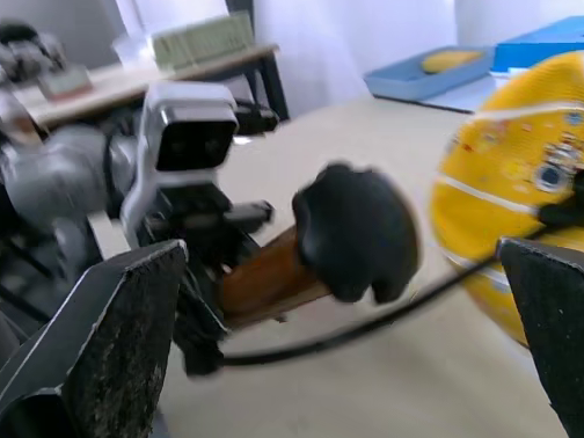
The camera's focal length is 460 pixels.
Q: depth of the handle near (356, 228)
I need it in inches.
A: I'd say 6.0 inches.
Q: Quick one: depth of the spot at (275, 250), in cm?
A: The camera is 20.3 centimeters from the spot at (275, 250).
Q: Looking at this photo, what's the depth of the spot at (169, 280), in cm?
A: 9.3 centimeters from the camera.
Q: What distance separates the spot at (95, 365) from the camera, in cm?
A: I'd estimate 6.2 centimeters.
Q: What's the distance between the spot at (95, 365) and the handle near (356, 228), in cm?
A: That's roughly 10.4 centimeters.
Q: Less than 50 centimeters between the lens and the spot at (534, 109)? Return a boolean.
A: True
